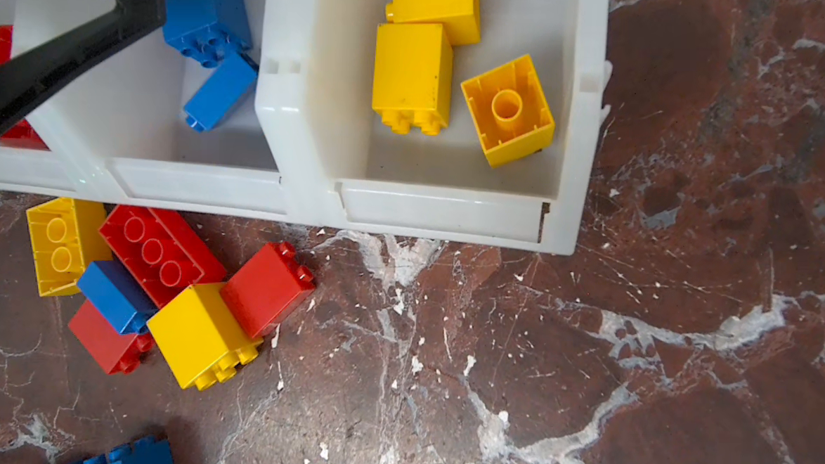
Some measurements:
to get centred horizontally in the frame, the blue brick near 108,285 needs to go right.
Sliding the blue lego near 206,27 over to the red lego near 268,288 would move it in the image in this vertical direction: down.
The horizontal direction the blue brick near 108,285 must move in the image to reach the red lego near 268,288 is right.
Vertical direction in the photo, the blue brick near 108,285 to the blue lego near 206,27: up.
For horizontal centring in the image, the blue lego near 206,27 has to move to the right.
